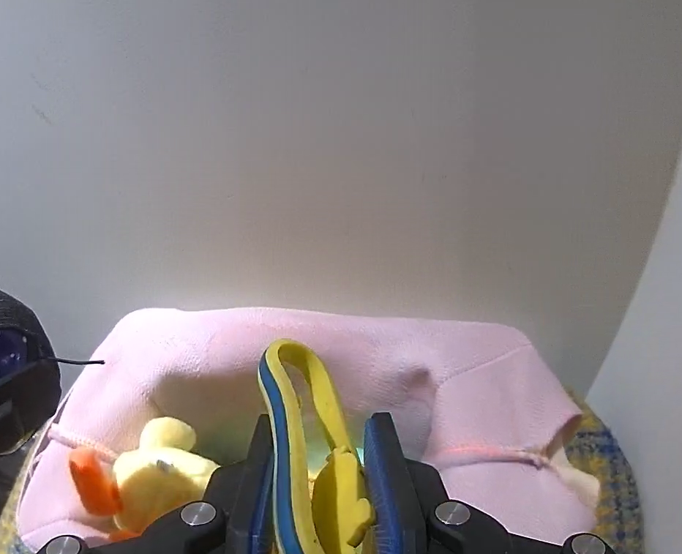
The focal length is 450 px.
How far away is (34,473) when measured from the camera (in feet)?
0.667

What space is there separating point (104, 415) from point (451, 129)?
30.7cm

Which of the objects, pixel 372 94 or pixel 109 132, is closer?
pixel 372 94

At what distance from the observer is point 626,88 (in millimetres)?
266

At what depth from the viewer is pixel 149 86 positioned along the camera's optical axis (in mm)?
317

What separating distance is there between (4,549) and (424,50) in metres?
0.546

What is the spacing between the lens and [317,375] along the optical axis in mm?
126

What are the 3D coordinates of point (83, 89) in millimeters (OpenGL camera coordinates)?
(-218, 166, -318)

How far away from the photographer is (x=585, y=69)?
0.267m

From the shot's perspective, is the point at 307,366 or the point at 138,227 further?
the point at 138,227

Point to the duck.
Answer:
(154, 468)

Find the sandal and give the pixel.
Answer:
[316, 468]

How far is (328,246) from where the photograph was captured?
1.300 feet

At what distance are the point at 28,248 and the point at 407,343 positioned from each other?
45.5 cm

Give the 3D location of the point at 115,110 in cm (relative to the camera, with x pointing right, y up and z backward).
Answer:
(-19.0, 14.5, -33.2)

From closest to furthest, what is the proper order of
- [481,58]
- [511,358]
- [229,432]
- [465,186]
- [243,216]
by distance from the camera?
[511,358] → [481,58] → [229,432] → [465,186] → [243,216]

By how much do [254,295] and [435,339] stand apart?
0.229 meters

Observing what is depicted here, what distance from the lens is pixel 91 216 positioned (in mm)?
405

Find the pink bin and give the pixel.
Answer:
[461,389]

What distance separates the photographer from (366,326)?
0.913 feet
